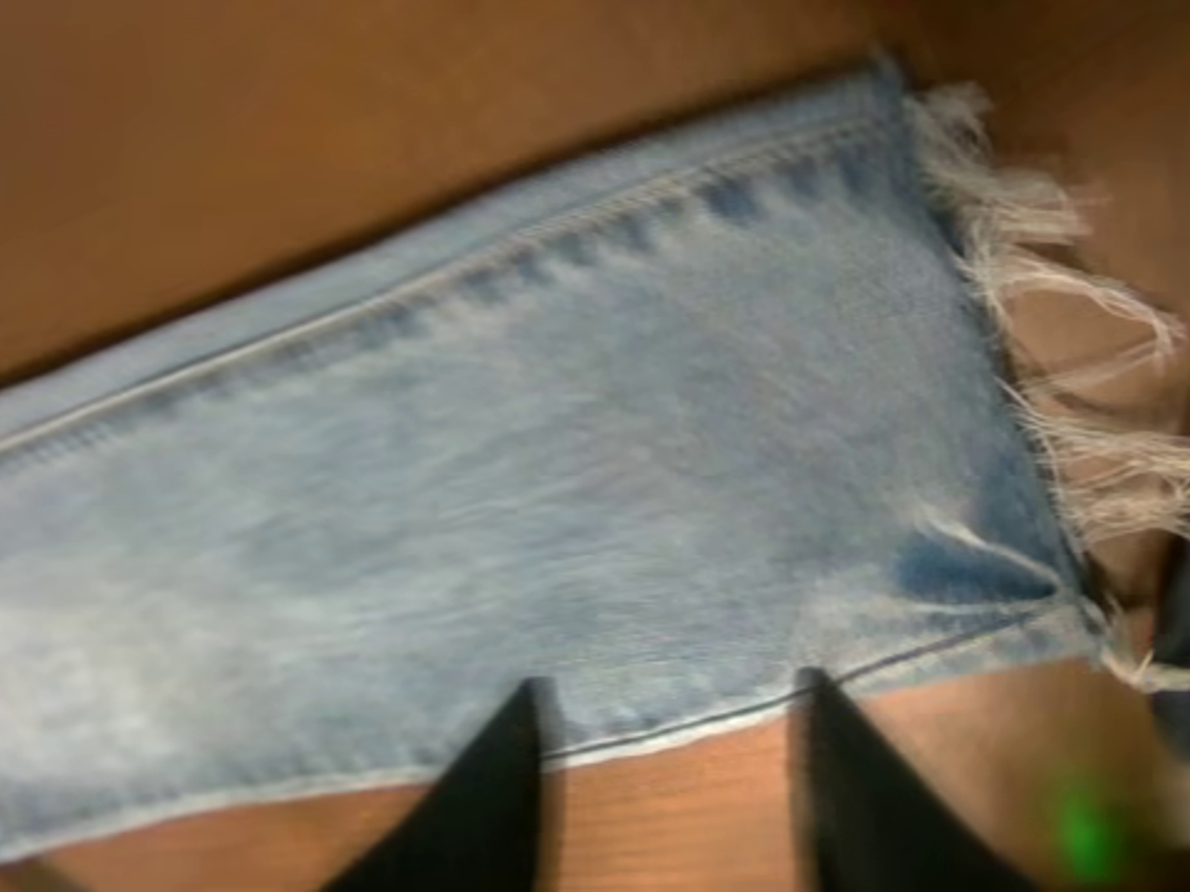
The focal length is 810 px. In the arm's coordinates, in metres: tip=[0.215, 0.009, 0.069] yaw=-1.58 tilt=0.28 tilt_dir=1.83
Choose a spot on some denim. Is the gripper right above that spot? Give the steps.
Denim: at (596, 444)
Spot straight below the gripper: (775, 436)
Offset right in the image ≈ -0.039 m
Offset up in the image ≈ -0.008 m
Image right, in the arm's axes = (cos(yaw), sin(yaw)) = (cos(-1.58), sin(-1.58)) = (-0.009, -1.000)
Image up, in the arm's axes = (-sin(yaw), cos(yaw)) = (1.000, -0.009)
Move = offset right × image right + offset up × image up = -0.039 × (-0.009, -1.000) + (-0.008) × (1.000, -0.009) = (-0.008, 0.039) m
New position = tip + move = (0.215, 0.009) + (-0.008, 0.039) = (0.207, 0.048) m
Length of the move = √((-0.008)² + 0.039²) = 0.040 m
Lined up (within 0.02 m)? 0.040 ≥ 0.02, so no
